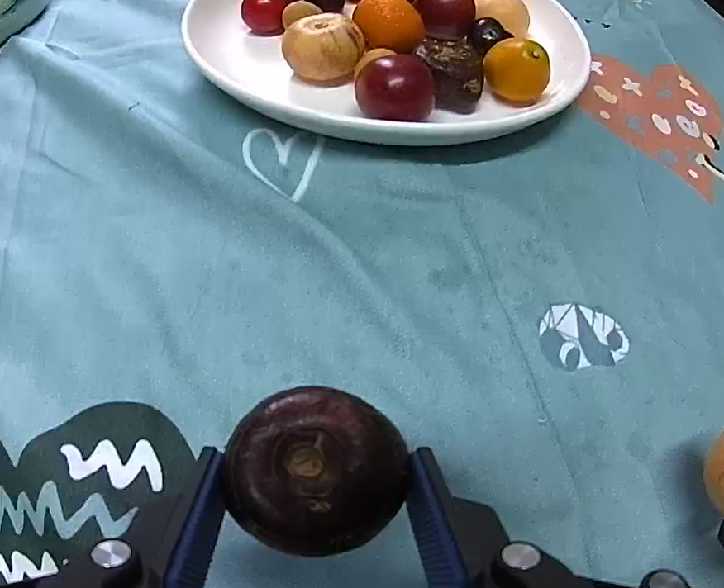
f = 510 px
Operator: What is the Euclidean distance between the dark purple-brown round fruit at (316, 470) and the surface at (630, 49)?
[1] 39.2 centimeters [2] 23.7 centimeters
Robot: 1
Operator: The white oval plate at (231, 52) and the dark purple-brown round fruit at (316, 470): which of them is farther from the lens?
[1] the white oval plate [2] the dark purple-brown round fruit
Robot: 1
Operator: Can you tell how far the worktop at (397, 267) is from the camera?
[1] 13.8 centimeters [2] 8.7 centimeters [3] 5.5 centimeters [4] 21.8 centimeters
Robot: 4
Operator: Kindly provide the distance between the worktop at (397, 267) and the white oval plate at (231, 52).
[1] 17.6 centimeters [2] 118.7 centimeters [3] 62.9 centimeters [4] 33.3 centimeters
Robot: 1
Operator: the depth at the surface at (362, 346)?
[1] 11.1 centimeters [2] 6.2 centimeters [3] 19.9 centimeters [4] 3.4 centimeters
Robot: 3
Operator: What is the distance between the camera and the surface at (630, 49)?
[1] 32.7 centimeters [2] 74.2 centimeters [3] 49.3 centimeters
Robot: 1
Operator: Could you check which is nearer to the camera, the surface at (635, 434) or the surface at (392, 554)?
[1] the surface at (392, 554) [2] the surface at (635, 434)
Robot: 1
